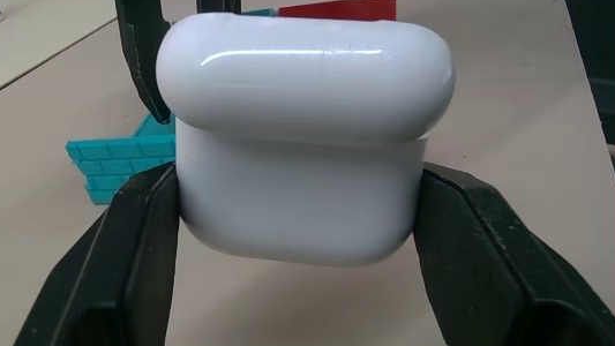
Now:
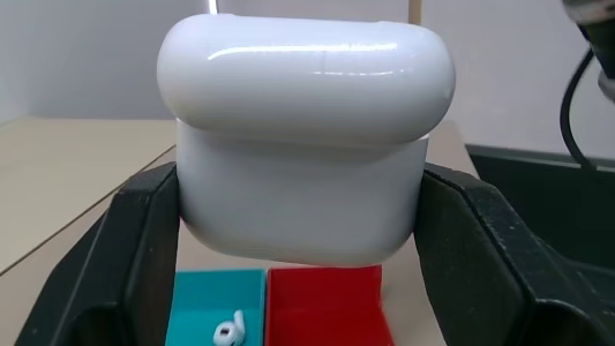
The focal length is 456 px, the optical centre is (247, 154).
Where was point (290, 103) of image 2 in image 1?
moved
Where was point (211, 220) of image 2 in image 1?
moved
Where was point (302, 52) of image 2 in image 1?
moved
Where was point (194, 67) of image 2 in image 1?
moved
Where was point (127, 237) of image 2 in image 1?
on the gripper
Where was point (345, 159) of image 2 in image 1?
moved
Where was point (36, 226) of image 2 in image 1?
[82, 23]
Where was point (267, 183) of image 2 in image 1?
moved
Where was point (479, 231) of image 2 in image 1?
on the gripper
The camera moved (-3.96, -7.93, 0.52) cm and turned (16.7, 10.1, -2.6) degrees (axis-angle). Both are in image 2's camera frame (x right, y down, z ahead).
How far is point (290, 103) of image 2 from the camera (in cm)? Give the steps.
In image 1: it moved, so can't triangulate
Depth ≈ 7.4 cm
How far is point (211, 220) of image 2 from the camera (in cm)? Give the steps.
In image 1: it moved, so can't triangulate
Depth ≈ 9.4 cm
